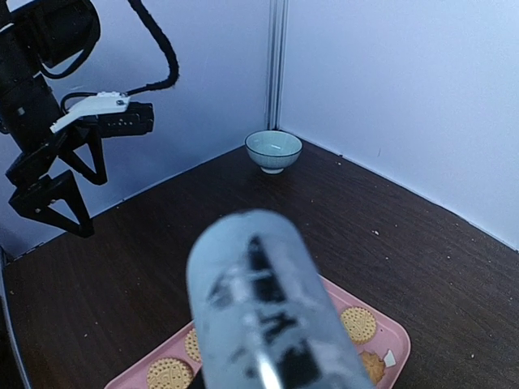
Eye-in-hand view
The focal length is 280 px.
To push the tan cookie at (359, 322) away from the gripper, which side of it should your hand go on, right or left, as seen from the camera?
Answer: Left
Which side should I shove the tan cookie at (359, 322) from, left or right, so it slides out of the frame across the closer side edge?
Answer: Left
